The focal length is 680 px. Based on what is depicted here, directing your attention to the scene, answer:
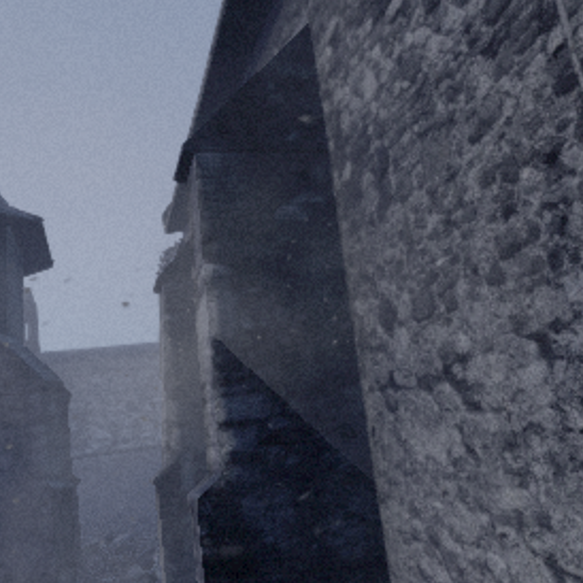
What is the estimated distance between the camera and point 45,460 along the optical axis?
1259cm

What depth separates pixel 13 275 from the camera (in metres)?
14.8

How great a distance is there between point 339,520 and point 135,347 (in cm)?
4097

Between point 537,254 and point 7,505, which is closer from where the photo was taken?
point 537,254

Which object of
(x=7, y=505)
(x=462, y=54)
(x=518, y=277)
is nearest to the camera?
(x=518, y=277)

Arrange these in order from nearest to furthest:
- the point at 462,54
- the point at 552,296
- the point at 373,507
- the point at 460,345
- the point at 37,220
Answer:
1. the point at 552,296
2. the point at 462,54
3. the point at 460,345
4. the point at 373,507
5. the point at 37,220

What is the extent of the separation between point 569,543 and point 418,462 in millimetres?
1403

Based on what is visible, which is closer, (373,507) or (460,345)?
(460,345)

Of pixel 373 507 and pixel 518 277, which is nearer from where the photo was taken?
pixel 518 277

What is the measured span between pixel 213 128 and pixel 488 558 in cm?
347

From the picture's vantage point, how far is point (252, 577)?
15.5 feet

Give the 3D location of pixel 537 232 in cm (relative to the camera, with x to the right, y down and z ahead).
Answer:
(109, -27, 295)

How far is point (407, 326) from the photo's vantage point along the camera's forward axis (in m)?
4.31

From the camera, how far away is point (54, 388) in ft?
43.0

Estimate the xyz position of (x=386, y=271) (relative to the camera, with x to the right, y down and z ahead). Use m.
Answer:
(0.64, -0.16, 4.55)

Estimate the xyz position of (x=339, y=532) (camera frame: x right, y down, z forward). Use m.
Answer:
(0.34, 1.61, 4.92)

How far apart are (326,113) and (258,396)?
7.51ft

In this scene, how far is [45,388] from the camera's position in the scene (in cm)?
1285

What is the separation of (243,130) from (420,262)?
202 centimetres

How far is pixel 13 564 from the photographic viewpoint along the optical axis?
12.4 m

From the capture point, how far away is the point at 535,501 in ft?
10.5

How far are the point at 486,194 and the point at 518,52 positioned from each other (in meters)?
0.71

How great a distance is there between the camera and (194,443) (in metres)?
9.02
